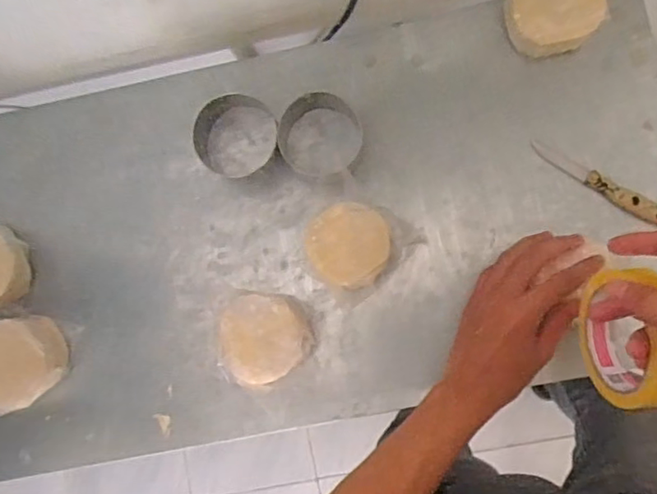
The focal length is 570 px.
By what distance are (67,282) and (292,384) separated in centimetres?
27.4

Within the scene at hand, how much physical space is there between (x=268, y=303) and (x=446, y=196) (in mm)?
209

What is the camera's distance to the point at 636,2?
1.785 feet

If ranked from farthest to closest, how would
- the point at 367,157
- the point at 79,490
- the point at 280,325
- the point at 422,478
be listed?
the point at 79,490 > the point at 367,157 > the point at 280,325 > the point at 422,478

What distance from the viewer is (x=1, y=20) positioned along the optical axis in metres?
0.579

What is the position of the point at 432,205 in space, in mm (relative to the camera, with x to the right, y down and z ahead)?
(105, -42, 575)

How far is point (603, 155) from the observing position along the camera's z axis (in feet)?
1.807

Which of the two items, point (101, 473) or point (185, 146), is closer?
point (185, 146)

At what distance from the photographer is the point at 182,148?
0.610 metres

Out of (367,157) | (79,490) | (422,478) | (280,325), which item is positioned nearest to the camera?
(422,478)

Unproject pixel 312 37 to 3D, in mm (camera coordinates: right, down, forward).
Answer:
(-17, -230, 621)

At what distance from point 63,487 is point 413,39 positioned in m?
1.308

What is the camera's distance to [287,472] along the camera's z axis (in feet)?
4.551

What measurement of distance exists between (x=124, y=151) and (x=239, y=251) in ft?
0.570

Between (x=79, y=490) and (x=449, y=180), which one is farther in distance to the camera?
(x=79, y=490)

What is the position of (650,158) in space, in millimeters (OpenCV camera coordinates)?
(310, -85, 540)

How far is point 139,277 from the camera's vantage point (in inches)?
24.22

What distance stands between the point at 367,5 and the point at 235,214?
254 millimetres

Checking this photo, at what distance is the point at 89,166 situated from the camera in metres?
0.630

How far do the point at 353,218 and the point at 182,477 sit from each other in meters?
1.105

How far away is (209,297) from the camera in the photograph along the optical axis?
1.923 ft

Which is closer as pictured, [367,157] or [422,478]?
[422,478]

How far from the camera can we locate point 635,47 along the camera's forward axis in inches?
21.58
